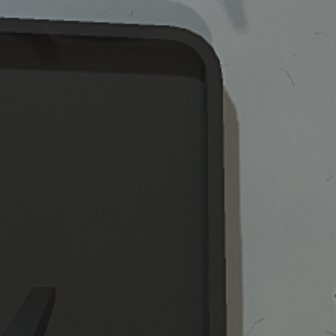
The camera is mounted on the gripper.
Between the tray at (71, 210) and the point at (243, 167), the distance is 7.7 cm.
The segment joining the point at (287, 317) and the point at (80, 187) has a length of 10.3 cm.
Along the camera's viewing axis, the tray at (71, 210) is 21.7 cm out.
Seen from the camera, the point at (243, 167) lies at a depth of 22.8 cm.
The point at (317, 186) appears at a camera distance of 22.8 cm.
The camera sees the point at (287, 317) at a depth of 21.8 cm.
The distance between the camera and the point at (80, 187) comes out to 21.9 cm.
